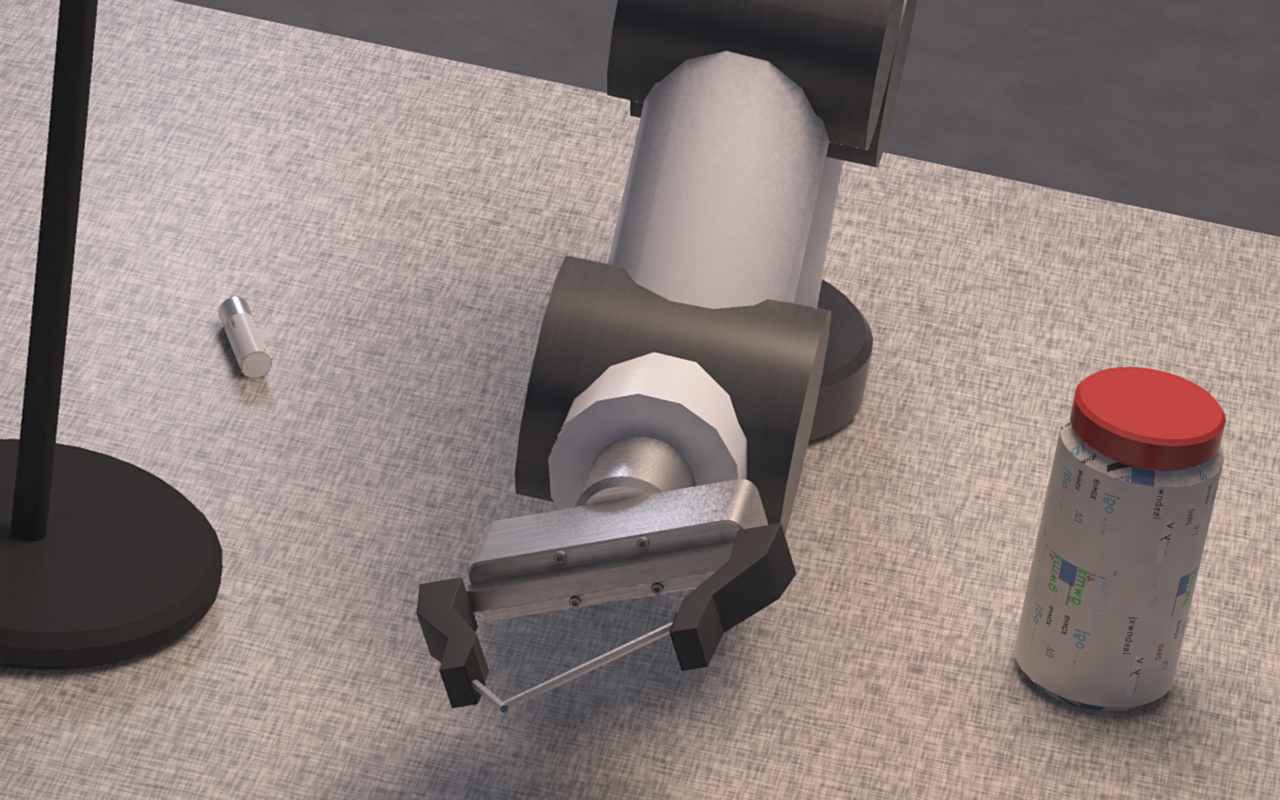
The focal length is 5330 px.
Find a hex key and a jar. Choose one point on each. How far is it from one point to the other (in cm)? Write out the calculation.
Hex key: at (571, 673), depth ≈ 200.3 cm
Jar: at (1121, 539), depth ≈ 218.9 cm
Offset across the image ≈ 22.8 cm
Depth offset = 218.9 - 200.3 = 18.6 cm
Distance = √(offset across the image² + depth offset²) = √(22.8² + 18.6²) = 29.4 cm
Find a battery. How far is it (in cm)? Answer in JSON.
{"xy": [245, 337], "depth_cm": 238.1}
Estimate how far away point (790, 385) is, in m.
2.151
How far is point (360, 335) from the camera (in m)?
2.427
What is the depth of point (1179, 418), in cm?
218.7
